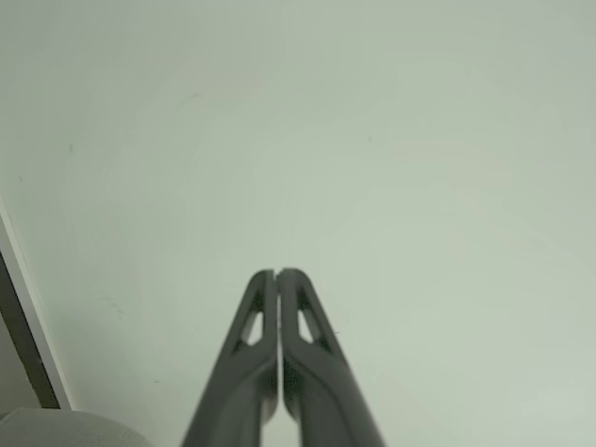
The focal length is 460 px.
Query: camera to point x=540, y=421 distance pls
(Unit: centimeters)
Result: 94.9 cm
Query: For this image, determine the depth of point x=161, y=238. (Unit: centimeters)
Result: 72.0 cm
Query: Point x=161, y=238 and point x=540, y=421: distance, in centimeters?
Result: 84.5 cm
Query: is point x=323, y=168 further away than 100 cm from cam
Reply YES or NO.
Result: NO
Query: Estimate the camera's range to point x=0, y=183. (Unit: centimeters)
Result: 66.8 cm
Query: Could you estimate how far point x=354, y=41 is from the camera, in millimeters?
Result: 585 mm
